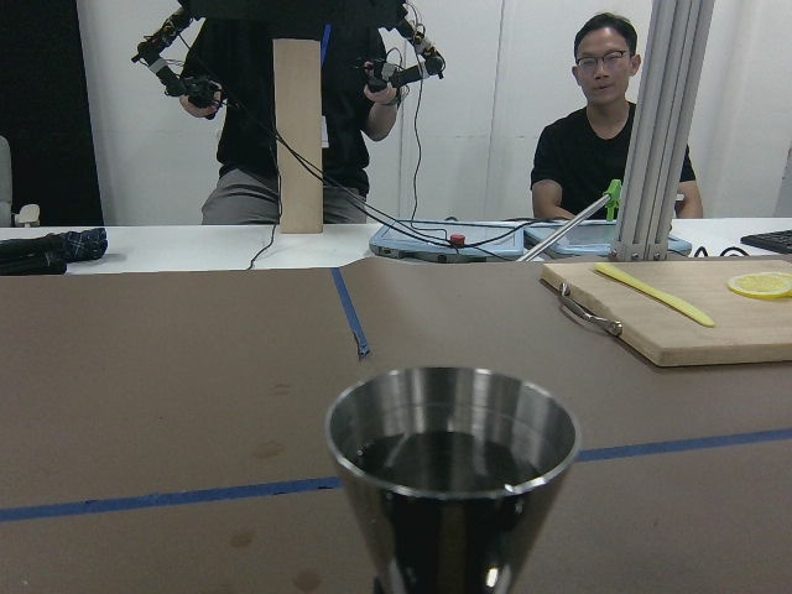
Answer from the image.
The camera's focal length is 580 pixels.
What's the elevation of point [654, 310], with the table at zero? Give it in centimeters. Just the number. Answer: 2.0
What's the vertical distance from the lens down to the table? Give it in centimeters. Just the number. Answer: 20.5
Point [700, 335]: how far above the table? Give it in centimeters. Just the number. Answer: 2.0
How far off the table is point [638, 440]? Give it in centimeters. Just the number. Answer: 0.0
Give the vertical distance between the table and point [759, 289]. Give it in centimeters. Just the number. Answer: 2.5
